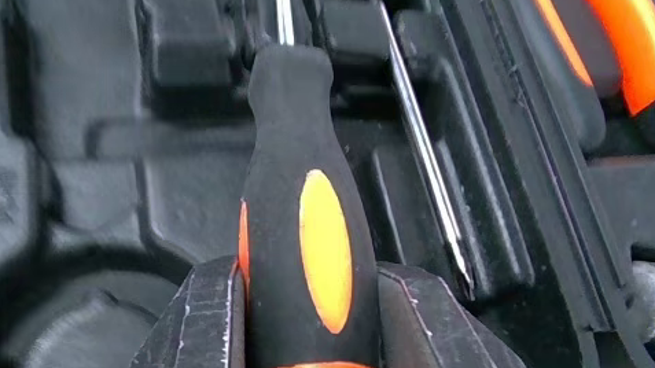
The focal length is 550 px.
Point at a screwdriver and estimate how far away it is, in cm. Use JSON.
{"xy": [306, 258], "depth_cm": 8.4}
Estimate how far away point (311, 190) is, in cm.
9.3
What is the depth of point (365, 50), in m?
0.14
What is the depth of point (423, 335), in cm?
7.2
